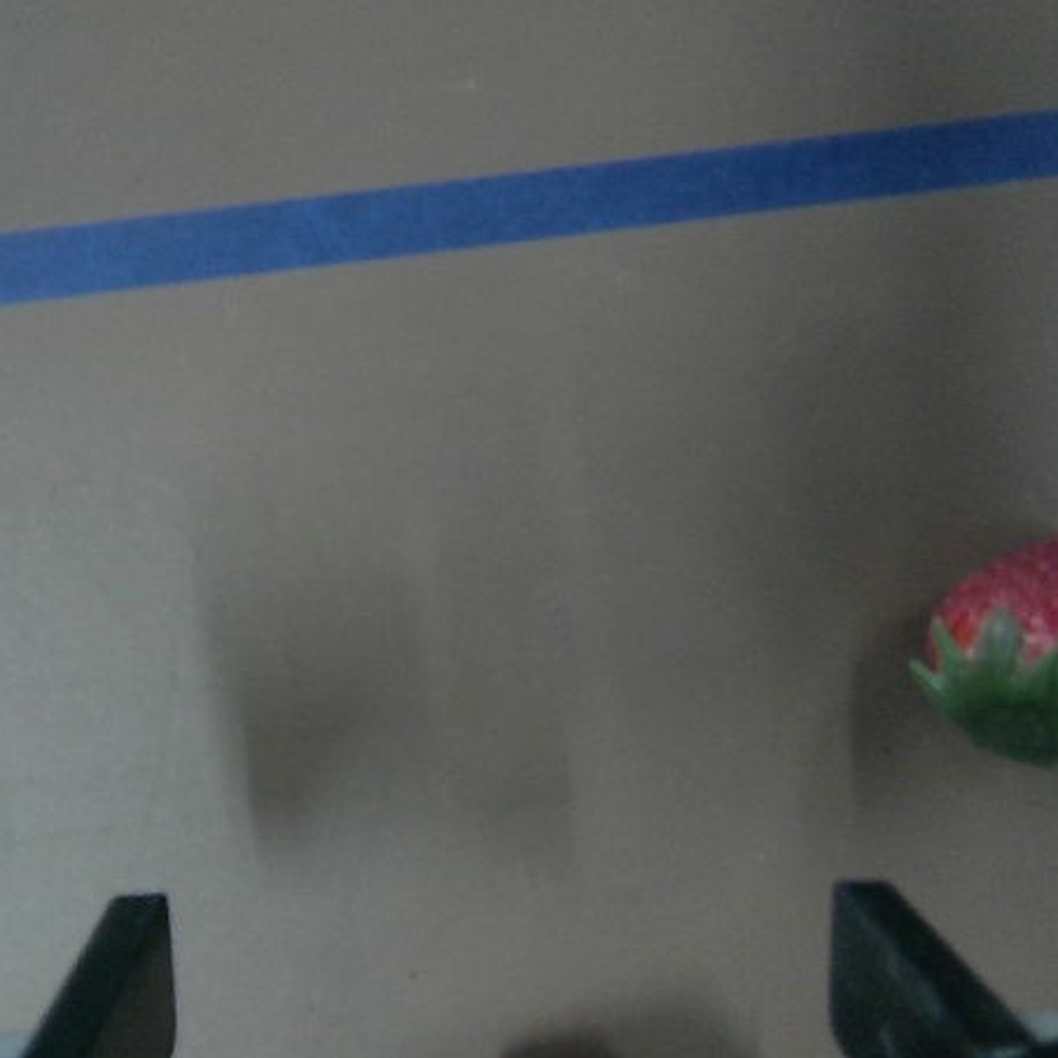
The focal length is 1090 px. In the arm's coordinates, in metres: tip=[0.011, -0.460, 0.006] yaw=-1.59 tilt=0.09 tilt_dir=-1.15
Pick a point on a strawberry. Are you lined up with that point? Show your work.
Strawberry: at (1040, 664)
Spot straight below the gripper: (482, 879)
Gap right in the picture ≈ 0.073 m
Gap up in the picture ≈ 0.037 m
Picture right, in the arm's axes = (cos(yaw), sin(yaw)) = (cos(-1.59), sin(-1.59)) = (-0.019, -1.000)
Picture up, in the arm's axes = (-sin(yaw), cos(yaw)) = (1.000, -0.019)
Move = gap right × picture right + gap up × picture up = 0.073 × (-0.019, -1.000) + 0.037 × (1.000, -0.019) = (0.036, -0.074) m
Target = tip + move = (0.011, -0.460) + (0.036, -0.074) = (0.047, -0.534) m
Distance to move = √(0.036² + (-0.074)²) = 0.082 m
Lined up (within 0.02 m)? 0.082 ≥ 0.02, so no
